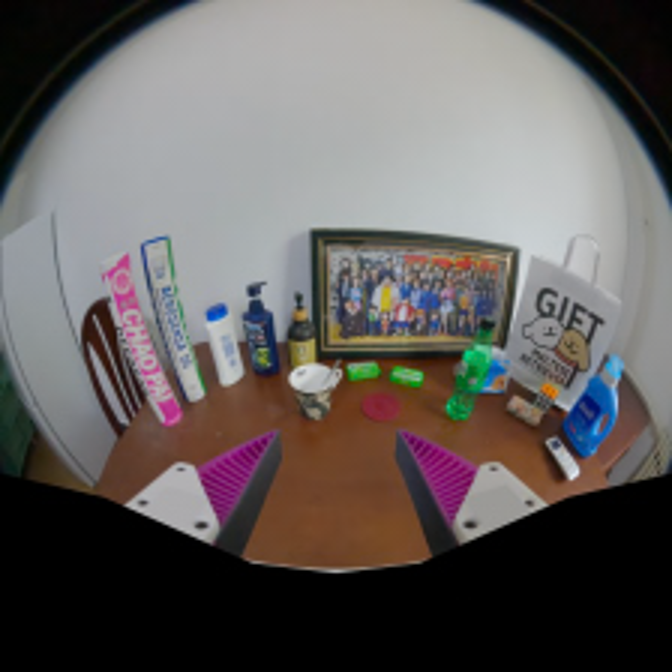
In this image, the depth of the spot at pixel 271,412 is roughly 57 cm.
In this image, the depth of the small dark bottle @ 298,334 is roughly 63 cm.
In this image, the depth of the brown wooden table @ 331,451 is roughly 48 cm.
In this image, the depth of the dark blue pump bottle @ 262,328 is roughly 60 cm.
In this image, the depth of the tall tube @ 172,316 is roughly 46 cm.
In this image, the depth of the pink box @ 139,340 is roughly 40 cm.
